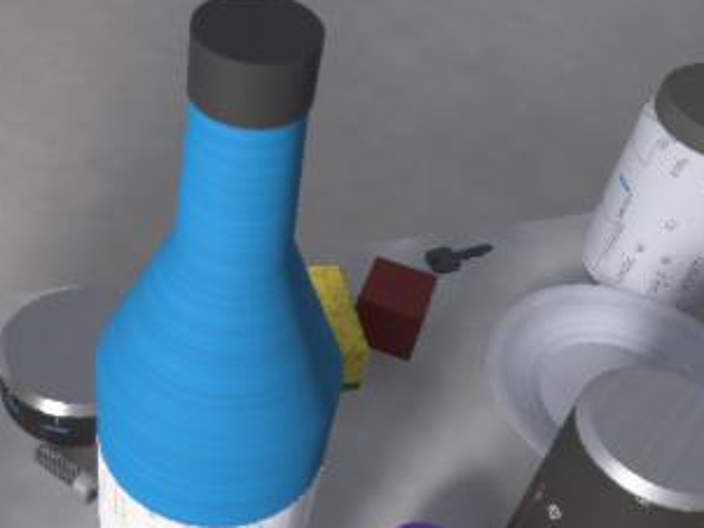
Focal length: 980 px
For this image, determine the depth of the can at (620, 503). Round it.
Roughly 38 centimeters.
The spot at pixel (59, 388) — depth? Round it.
Roughly 46 centimeters.
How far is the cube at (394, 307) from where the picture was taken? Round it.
Roughly 53 centimeters.
